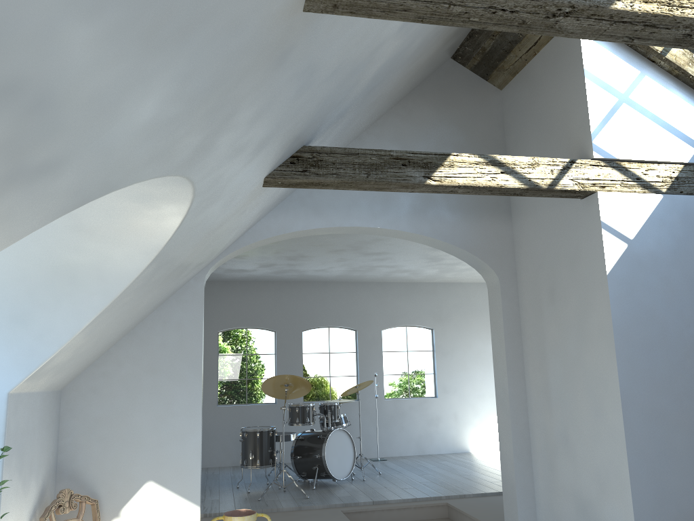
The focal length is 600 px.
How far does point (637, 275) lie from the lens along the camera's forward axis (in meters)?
4.21

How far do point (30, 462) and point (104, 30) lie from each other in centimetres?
332

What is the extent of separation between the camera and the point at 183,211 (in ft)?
10.1

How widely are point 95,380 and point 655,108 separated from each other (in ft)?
15.4

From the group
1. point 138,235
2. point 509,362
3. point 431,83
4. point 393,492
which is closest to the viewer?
point 138,235

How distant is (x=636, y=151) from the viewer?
4402mm

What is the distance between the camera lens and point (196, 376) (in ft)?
15.4

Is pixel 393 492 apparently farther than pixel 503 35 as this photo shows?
Yes

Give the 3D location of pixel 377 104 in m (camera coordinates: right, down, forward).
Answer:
(0.24, -1.23, 4.74)

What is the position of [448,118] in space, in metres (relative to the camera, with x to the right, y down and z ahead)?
(0.95, -1.32, 5.58)

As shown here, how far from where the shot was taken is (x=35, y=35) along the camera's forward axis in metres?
1.17

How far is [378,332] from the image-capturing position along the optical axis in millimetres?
10366

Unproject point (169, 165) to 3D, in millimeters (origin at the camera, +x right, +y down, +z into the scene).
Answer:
(-687, -367, 2330)

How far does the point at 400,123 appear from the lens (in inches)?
215

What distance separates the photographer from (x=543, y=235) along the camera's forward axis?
16.3ft

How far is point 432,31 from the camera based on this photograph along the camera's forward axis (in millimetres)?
4035

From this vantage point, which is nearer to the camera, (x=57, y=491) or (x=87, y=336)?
(x=87, y=336)

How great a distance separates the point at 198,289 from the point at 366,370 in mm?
5826

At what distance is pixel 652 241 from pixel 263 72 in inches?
128

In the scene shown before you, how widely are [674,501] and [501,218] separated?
2.61 m

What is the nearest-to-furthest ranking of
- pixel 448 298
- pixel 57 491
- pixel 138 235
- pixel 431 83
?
pixel 138 235 → pixel 57 491 → pixel 431 83 → pixel 448 298

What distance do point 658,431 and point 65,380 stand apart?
4.11 meters
